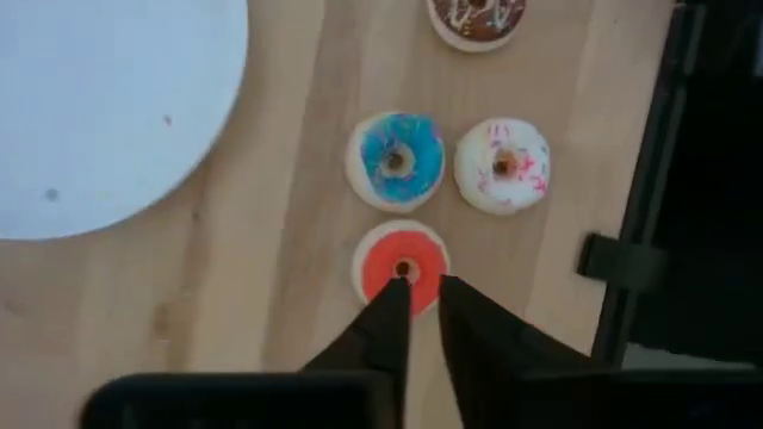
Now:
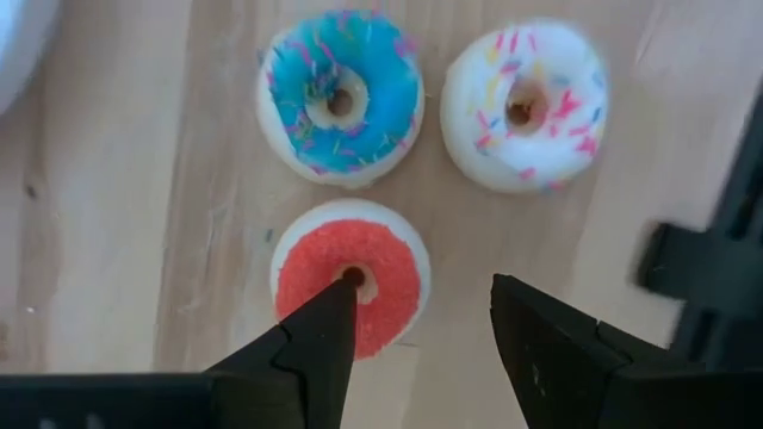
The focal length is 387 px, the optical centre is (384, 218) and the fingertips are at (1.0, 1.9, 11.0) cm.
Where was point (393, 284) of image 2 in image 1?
[429, 270]
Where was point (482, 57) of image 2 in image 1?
[478, 138]
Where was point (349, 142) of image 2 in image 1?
[405, 184]
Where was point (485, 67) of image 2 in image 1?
[481, 143]
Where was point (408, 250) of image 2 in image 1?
[438, 249]
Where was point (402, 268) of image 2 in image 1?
[434, 260]
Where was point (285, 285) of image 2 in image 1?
[365, 272]
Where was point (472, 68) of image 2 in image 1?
[473, 143]
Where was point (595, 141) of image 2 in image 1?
[545, 183]
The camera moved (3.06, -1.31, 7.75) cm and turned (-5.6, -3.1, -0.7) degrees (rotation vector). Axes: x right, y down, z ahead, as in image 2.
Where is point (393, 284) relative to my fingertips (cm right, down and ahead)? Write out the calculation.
In image 1: (429, 270)
Lens distortion: small
Corrected for the turn = (429, 270) rotated by (5.6, 3.1, 0.7) degrees = (450, 233)
Shift in x = 450 − 393 = 57 px
Pixels from centre = 450 − 384 = 66 px
Depth = (focal length × move right − pixels from centre × move ahead) ÷ shift = (387 × 3.06 − 66 × 7.75) ÷ 57 = (1184.22 − 511.5) ÷ 57 = 672.72 ÷ 57 = 11.8 cm
Right of the camera = (x − centre x) × depth ÷ focal length = (393 − 384) × 11.8 ÷ 387 = 0.3 cm
Down from the camera = (y − centre y) × depth ÷ focal length = (284 − 218) × 11.8 ÷ 387 = 2.0 cm
Offset = (right, down, depth) − fingertips = (0.3, 2.0, 11.8) − (1.0, 1.9, 11.0) = (-0.7, 0.1, 0.8) cm
Is that point where the fingertips would close? maybe
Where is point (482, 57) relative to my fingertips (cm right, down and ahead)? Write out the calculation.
In image 1: (478, 138)
Lens distortion: small
Corrected for the turn = (478, 138) rotated by (5.6, 3.1, 0.7) degrees = (504, 97)
Shift in y = 97 − 57 = 40 px
Pixels from centre = 97 − 218 = -121 px
Depth = (focal length × move down − pixels from centre × move ahead) ÷ shift = (387 × (-1.31) − (-121) × 7.75) ÷ 40 = (-506.97 − (-937.75)) ÷ 40 = 430.78 ÷ 40 = 10.8 cm
Right of the camera = (x − centre x) × depth ÷ focal length = (482 − 384) × 10.8 ÷ 387 = 2.7 cm
Down from the camera = (y − centre y) × depth ÷ focal length = (57 − 218) × 10.8 ÷ 387 = -4.5 cm
Offset = (right, down, depth) − fingertips = (2.7, -4.5, 10.8) − (1.0, 1.9, 11.0) = (1.7, -6.4, -0.2) cm
Is that point where the fingertips would close? no
